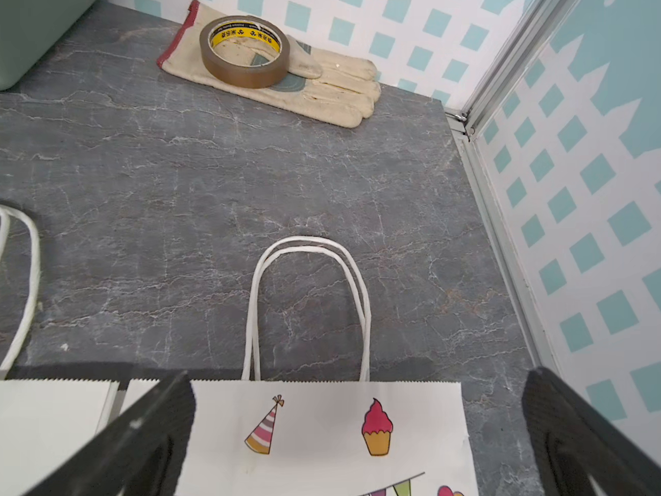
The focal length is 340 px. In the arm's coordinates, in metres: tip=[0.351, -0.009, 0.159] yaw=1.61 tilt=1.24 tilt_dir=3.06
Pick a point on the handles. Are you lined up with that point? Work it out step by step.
Handles: pixel (307, 302)
Where the gripper would land, going straight down: (278, 477)
Error right in the picture ≈ 0.008 m
Error up in the picture ≈ 0.105 m
Picture right, in the arm's axes = (cos(yaw), sin(yaw)) = (cos(1.61), sin(1.61)) = (-0.039, 0.999)
Picture up, in the arm's axes = (-sin(yaw), cos(yaw)) = (-0.999, -0.039)
Move = error right × picture right + error up × picture up = 0.008 × (-0.039, 0.999) + 0.105 × (-0.999, -0.039) = (-0.105, 0.004) m
Target = tip + move = (0.351, -0.009) + (-0.105, 0.004) = (0.246, -0.005) m
Length of the move = √((-0.105)² + 0.004²) = 0.105 m
Lined up (within 0.02 m)? 0.105 ≥ 0.02, so no
